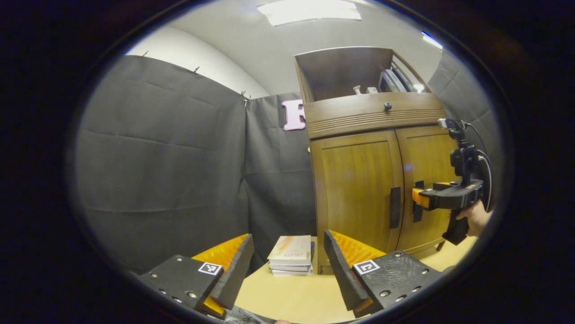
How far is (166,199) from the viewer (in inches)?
21.55

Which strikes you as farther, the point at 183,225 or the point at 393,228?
the point at 183,225

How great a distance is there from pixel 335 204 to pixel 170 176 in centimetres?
80.5

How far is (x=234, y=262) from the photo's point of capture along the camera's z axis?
8.1cm

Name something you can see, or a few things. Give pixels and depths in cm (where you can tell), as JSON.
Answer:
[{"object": "light wooden table", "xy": [287, 297]}, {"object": "wooden shoe cabinet", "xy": [360, 189], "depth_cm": 35.5}, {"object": "round knob", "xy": [387, 106], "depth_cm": 32.1}]

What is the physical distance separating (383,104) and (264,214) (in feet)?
3.40

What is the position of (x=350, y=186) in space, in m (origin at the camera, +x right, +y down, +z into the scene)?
(0.176, 0.071, 0.367)

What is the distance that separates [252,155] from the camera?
41.11 inches

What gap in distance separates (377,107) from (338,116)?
135 mm

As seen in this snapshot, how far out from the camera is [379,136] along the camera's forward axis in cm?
34.3

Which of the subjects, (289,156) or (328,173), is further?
(289,156)

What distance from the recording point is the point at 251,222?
3.362 feet

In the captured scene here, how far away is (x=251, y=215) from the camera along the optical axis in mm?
1028

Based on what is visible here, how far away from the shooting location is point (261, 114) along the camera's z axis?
1058 mm

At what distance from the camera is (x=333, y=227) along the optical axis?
1.223 feet

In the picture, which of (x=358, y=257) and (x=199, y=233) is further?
(x=199, y=233)

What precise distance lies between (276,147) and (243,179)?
0.37 meters

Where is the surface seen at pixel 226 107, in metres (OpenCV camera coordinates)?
(-0.484, -0.514, 1.000)
